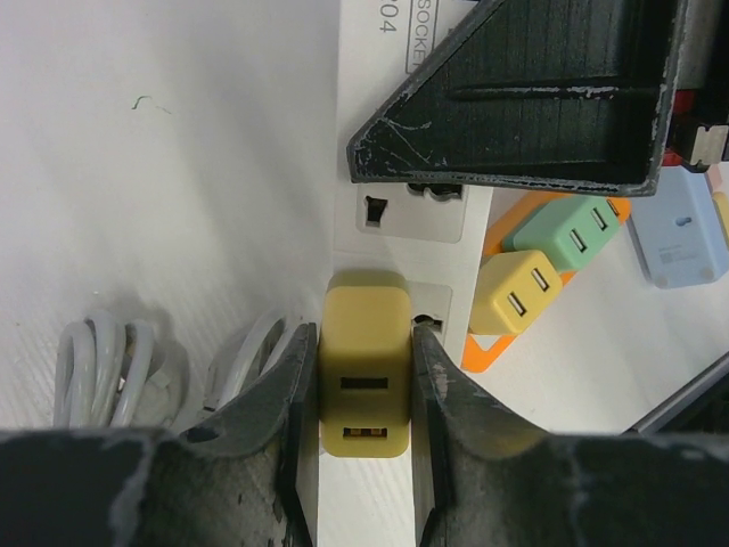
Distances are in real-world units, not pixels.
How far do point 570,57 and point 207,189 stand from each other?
192 millimetres

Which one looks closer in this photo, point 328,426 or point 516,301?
point 328,426

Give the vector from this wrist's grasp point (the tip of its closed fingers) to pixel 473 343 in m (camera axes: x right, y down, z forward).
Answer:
(0.058, 0.019, 0.117)

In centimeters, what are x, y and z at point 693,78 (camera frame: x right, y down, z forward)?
(7.8, -4.6, 11.4)

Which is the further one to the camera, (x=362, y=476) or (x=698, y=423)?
(x=698, y=423)

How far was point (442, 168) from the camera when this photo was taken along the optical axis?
13.3 cm

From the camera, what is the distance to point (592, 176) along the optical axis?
4.74 inches

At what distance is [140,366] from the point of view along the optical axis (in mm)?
239

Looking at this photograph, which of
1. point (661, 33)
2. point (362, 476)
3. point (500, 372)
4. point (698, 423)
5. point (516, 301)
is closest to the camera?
point (661, 33)

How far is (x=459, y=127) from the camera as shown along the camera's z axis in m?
0.127

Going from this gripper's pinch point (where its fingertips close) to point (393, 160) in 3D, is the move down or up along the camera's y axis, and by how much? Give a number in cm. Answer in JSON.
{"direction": "up", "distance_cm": 5.0}

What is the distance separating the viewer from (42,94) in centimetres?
23.4

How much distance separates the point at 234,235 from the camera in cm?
25.9

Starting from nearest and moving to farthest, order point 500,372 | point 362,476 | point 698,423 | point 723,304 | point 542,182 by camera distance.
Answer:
point 542,182
point 362,476
point 500,372
point 698,423
point 723,304

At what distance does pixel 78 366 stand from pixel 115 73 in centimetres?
14.3

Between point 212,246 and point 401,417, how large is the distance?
0.159 meters

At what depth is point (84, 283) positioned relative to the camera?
0.772 feet

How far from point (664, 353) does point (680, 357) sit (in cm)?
1.7

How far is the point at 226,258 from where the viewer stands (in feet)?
0.844

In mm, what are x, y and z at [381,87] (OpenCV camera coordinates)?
(5, -51, 133)

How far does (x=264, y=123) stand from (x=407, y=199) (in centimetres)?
14.9

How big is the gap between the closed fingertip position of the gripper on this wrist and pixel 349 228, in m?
0.034

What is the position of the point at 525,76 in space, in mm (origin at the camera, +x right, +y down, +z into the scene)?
(39, -48, 118)

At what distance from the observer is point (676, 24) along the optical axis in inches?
3.89

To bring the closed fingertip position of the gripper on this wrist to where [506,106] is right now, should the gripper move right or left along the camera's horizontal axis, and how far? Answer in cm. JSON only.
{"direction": "right", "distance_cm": 3.4}

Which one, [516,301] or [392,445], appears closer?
[392,445]

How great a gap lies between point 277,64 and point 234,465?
0.261m
